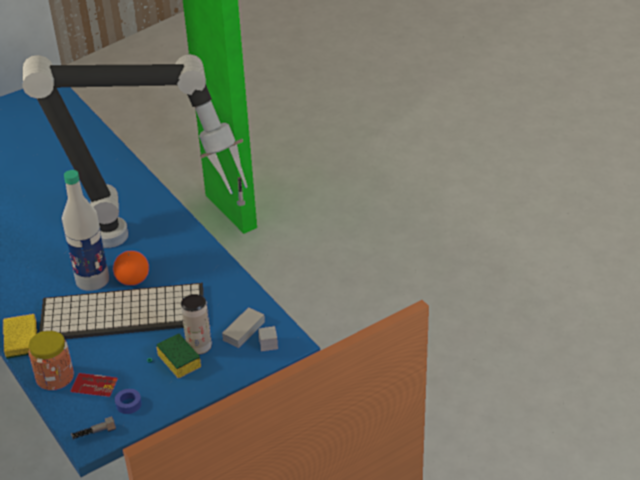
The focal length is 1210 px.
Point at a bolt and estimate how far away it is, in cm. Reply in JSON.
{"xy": [96, 428], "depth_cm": 239.3}
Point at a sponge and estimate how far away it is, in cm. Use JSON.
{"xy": [18, 335], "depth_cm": 259.3}
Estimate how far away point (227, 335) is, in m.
2.576
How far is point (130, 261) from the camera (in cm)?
269.7
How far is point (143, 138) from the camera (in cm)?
472.5
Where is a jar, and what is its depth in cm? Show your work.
Pixel: (50, 360)
Opposite edges: (43, 331), (57, 388)
Size in pixels = √((57 - 43)² + (388 - 331)²) = 59 px
Real size ≈ 12.2 cm
Depth = focal length · real size / size in pixels = 1210 · 12.2 / 59 = 250.2 cm
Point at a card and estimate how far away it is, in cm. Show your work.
Pixel: (94, 384)
Opposite edges: (74, 382), (113, 387)
Size in pixels = √((113 - 74)² + (387 - 382)²) = 39 px
Real size ≈ 8.3 cm
Depth = focal length · real size / size in pixels = 1210 · 8.3 / 39 = 257.5 cm
